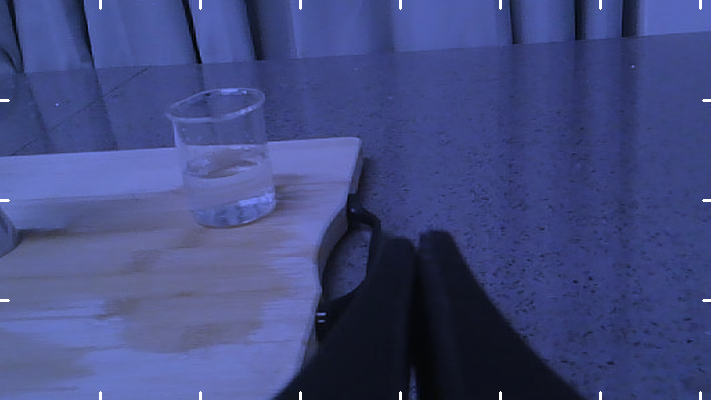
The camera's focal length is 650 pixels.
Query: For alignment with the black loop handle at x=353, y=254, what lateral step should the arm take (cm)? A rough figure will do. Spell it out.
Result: left three centimetres
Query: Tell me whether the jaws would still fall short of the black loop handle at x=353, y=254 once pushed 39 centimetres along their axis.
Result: no
